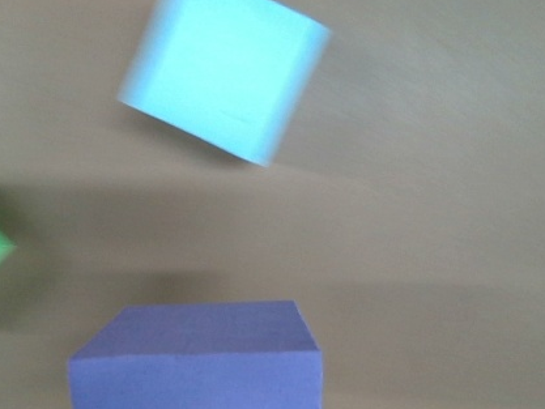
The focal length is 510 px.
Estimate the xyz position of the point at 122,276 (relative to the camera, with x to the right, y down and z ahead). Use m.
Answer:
(-0.085, 0.040, 0.279)

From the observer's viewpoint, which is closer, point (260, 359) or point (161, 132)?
point (260, 359)

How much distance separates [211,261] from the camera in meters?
0.28

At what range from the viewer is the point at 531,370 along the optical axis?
0.959 feet

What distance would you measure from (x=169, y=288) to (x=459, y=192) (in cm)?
16.7

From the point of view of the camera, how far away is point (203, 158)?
27.3 cm

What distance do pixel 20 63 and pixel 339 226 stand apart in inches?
7.50

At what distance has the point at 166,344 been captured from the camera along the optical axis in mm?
121

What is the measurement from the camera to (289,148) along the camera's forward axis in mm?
274

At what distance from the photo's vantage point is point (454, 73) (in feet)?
0.90

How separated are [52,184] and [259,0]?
14.8 cm

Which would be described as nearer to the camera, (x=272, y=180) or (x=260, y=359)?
(x=260, y=359)

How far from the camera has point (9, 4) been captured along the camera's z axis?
0.855 feet

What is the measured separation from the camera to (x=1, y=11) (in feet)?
0.85

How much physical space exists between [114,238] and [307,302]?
114mm

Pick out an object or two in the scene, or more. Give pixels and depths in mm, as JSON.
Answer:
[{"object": "light blue block", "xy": [222, 58], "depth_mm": 211}]

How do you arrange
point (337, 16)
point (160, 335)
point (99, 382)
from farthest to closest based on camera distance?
point (337, 16) > point (160, 335) > point (99, 382)

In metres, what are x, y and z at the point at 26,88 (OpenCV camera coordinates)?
(-0.130, -0.062, 0.265)
